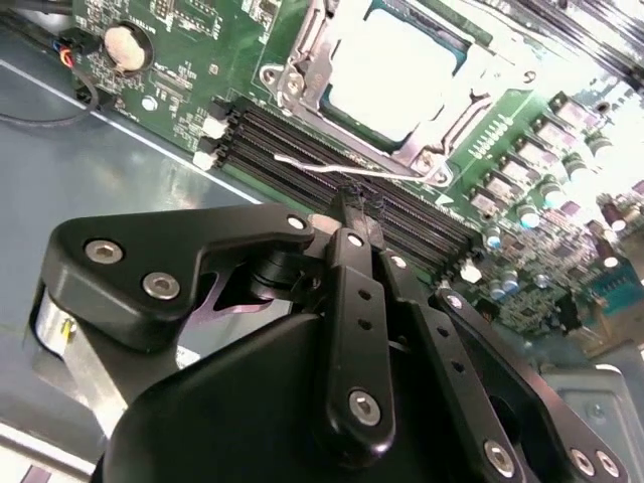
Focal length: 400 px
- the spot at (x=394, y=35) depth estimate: 152mm.
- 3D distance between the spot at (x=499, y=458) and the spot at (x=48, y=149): 210mm.
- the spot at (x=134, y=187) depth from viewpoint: 192mm.
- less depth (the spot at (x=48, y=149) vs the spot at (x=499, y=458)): The spot at (x=499, y=458).
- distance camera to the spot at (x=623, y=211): 180mm.
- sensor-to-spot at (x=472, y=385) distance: 78mm.
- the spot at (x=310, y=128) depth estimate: 192mm.
